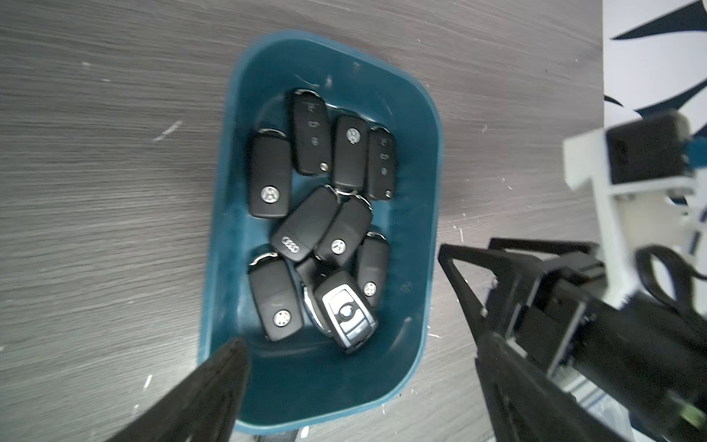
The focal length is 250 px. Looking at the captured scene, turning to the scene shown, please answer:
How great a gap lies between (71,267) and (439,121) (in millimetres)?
280

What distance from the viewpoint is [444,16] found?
30.1cm

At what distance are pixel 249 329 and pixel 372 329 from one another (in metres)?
0.10

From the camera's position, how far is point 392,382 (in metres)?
0.19

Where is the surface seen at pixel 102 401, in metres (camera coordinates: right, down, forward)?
(-0.179, 0.123, 0.172)

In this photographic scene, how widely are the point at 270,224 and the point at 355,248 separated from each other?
3.09 inches

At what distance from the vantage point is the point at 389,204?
0.26 meters

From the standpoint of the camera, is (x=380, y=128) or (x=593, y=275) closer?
(x=593, y=275)

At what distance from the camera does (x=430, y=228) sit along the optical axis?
0.21 meters

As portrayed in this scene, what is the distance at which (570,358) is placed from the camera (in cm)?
13.9

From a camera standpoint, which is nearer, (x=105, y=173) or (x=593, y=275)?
(x=593, y=275)

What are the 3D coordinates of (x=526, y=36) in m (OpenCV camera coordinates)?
(0.255, -0.251, 0.373)

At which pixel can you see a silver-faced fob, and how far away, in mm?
(348,310), 210 mm

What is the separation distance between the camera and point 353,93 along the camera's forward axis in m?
0.21

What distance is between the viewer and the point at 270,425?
5.98 inches

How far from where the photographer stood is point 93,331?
0.17 m

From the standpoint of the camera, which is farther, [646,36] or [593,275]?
[646,36]

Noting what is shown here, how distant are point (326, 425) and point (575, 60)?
0.65 m
